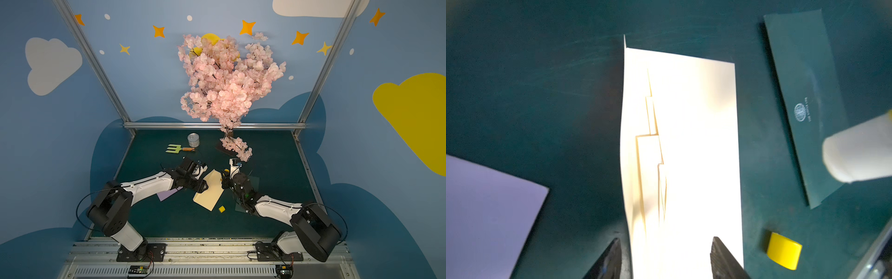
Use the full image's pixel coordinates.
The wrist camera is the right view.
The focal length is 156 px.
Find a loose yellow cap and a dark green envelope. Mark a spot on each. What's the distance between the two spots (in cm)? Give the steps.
Loose yellow cap: pixel (783, 250), depth ≈ 16.5 cm
Dark green envelope: pixel (808, 96), depth ≈ 19.5 cm
Difference across the image ≈ 17.1 cm
Depth difference = 19.5 − 16.5 = 3.0 cm
Total distance = √(difference across the image² + depth difference²) = √(17.1² + 3.0²) = 17.4 cm
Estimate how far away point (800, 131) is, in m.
0.190
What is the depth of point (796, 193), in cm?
18.9
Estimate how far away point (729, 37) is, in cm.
16.4
